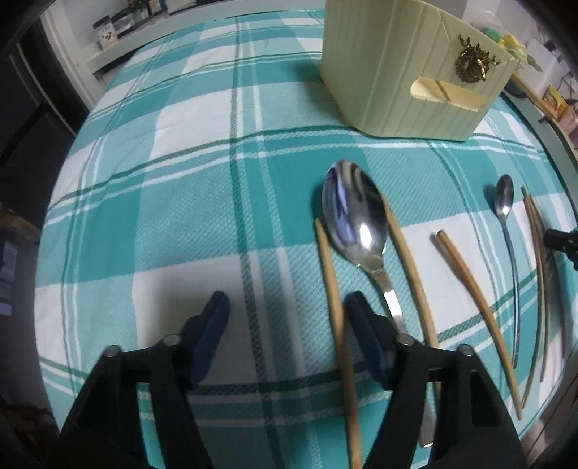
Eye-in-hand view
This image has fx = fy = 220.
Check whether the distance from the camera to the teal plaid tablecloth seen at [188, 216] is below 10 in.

Yes

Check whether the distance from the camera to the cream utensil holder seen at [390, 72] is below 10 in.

Yes

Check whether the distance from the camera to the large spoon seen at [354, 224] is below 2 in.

No

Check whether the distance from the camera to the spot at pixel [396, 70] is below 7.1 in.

Yes

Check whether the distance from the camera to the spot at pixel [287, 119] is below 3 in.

No

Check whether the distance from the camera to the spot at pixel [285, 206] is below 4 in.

No

